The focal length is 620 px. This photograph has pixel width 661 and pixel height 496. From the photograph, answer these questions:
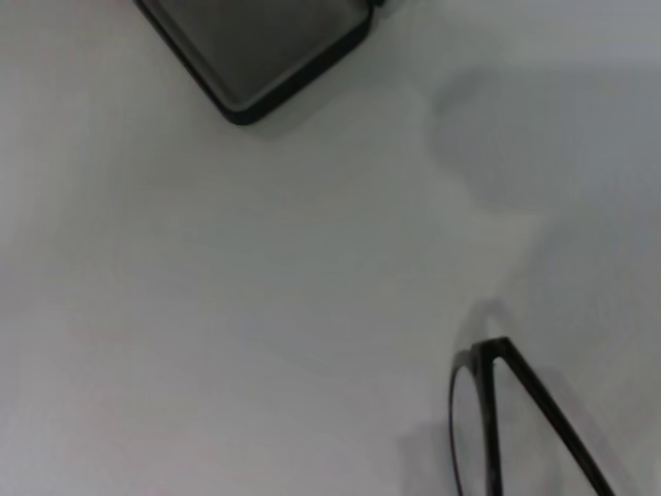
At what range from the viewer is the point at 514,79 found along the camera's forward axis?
0.245 metres

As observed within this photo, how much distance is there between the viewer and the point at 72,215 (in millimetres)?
236

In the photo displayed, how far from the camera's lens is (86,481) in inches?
8.88

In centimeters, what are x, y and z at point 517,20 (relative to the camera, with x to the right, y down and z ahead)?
(7.1, -9.0, 24.8)

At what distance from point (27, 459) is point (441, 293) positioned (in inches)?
6.35

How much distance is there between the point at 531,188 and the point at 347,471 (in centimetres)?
12.7

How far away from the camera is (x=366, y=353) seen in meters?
0.232

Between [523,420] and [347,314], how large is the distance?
0.077 metres

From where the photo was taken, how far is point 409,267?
23.6 cm

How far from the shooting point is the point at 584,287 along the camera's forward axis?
0.781 ft

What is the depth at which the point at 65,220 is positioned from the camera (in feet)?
0.774

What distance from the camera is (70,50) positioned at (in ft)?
0.810

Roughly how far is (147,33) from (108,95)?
2.9 cm

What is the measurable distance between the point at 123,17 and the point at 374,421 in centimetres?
18.4

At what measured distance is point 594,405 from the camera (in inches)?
9.26

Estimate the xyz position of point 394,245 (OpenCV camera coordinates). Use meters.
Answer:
(0.021, -0.002, 0.237)

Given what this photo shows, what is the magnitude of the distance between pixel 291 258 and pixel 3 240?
10.7 centimetres

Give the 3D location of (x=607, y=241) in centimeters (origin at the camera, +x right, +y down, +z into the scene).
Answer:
(10.3, -0.3, 24.0)
